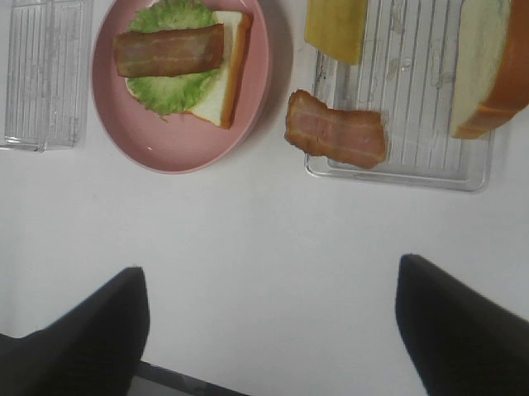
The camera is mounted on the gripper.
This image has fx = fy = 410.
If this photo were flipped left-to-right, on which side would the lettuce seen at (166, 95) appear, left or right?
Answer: Right
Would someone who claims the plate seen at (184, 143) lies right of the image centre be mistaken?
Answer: Yes
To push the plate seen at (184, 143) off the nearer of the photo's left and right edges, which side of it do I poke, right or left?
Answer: Right
